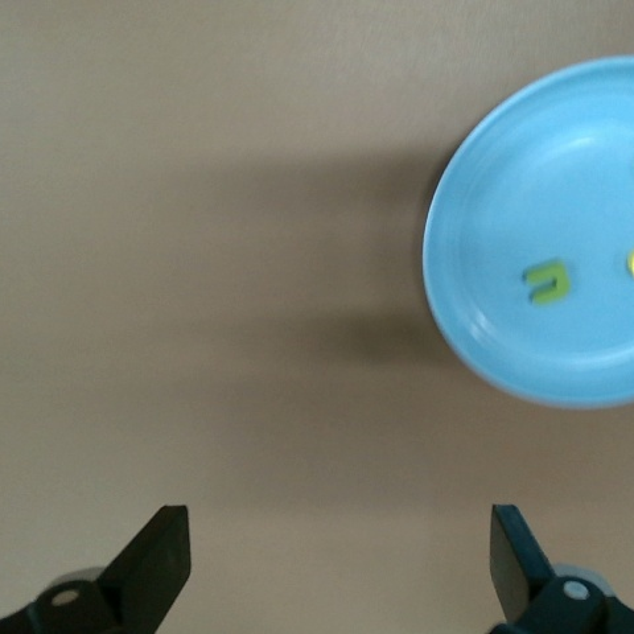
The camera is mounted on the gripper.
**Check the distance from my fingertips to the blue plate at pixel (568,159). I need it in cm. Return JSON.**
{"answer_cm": 22.8}

